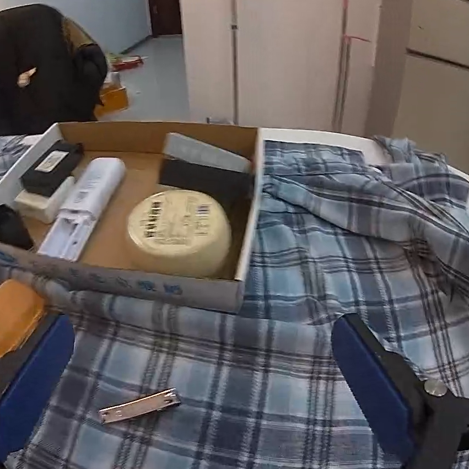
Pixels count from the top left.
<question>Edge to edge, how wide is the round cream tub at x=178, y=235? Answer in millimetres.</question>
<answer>69 millimetres.</answer>
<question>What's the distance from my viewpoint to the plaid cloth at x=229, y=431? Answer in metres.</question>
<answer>0.165 metres.</answer>
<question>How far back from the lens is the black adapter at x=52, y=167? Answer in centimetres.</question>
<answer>29.7 centimetres.</answer>
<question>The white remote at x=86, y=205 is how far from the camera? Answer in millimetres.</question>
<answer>288 millimetres.</answer>
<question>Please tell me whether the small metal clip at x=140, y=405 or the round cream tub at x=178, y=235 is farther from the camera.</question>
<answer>The round cream tub.</answer>
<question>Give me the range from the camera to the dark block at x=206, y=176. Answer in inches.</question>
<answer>9.6 inches.</answer>
